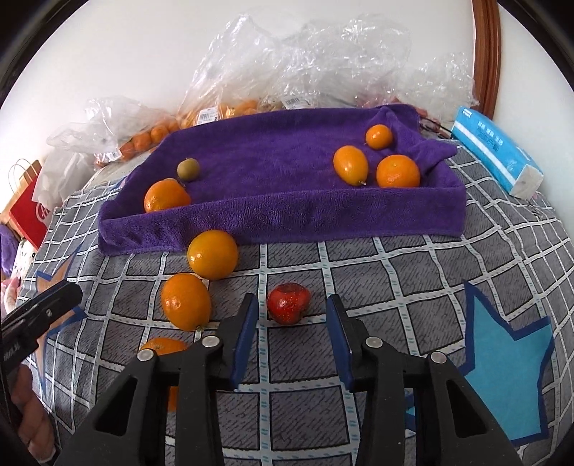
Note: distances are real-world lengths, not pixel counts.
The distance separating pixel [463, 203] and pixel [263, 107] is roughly 12.2in.
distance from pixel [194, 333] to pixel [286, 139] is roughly 9.9in
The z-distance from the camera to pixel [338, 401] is 3.5in.
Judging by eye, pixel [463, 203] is 5.3in from the camera.
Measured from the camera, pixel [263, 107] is 11.9in away.
